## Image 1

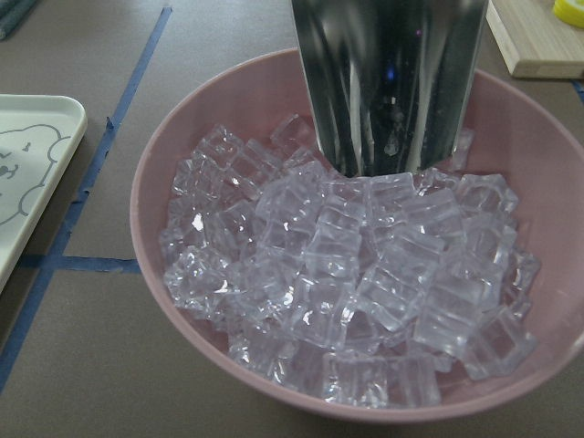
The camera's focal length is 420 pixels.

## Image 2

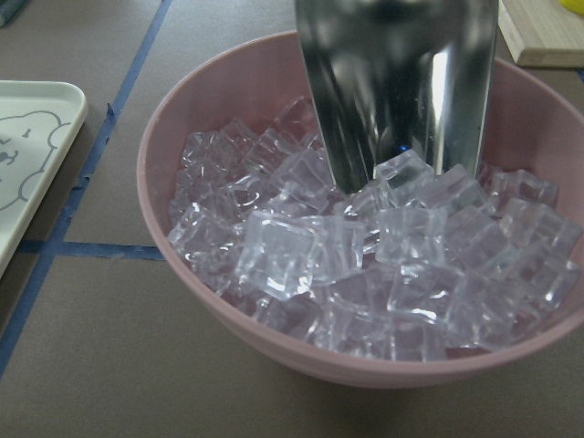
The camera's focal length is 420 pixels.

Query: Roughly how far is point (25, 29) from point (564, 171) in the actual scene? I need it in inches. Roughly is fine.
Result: About 19 in, straight-line.
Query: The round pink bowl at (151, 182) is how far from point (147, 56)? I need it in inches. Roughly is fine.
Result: Close to 10 in.
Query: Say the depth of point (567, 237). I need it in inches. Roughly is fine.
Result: 7 in, roughly.
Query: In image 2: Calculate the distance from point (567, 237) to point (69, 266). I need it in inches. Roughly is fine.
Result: Roughly 10 in.
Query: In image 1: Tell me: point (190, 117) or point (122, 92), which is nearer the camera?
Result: The nearer one is point (190, 117).
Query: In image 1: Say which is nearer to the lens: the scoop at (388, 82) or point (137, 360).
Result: The scoop at (388, 82), it seems.
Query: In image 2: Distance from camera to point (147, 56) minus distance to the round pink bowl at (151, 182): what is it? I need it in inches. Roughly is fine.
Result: 8 in behind.
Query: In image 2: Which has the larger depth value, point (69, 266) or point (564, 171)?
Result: That would be point (69, 266).
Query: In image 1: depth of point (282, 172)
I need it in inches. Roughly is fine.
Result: About 9 in from the camera.
